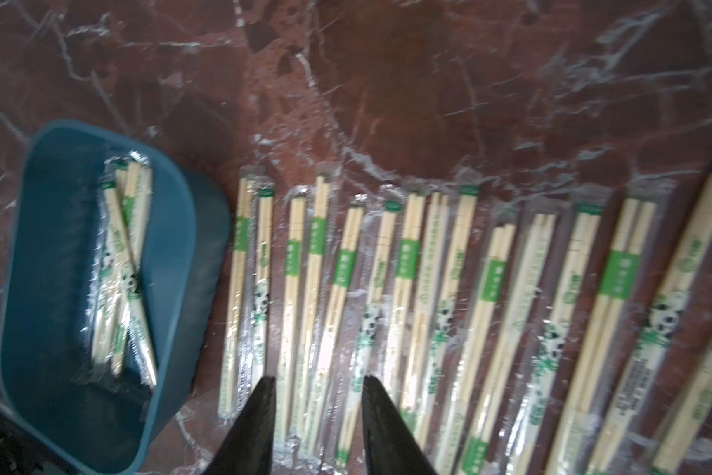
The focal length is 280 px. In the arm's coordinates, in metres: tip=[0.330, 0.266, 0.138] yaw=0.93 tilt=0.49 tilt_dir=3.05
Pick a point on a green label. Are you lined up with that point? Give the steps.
Green label: pixel (621, 264)
Where the gripper would land: (362, 290)
Error right in the picture: about 0.158 m
Error up in the picture: about 0.028 m
Picture right, in the arm's axes = (cos(yaw), sin(yaw)) = (cos(0.93), sin(0.93)) = (0.598, 0.802)
Picture up, in the arm's axes = (-sin(yaw), cos(yaw)) = (-0.802, 0.598)
Move = error right * picture right + error up * picture up = 0.158 * (0.598, 0.802) + 0.028 * (-0.802, 0.598) = (0.072, 0.143) m
New position = tip + move = (0.330, 0.266) + (0.072, 0.143) = (0.402, 0.409) m
Length of the move = sqrt(0.072^2 + 0.143^2) = 0.160 m
Lined up (within 0.02 m)? 0.160 >= 0.02, so no
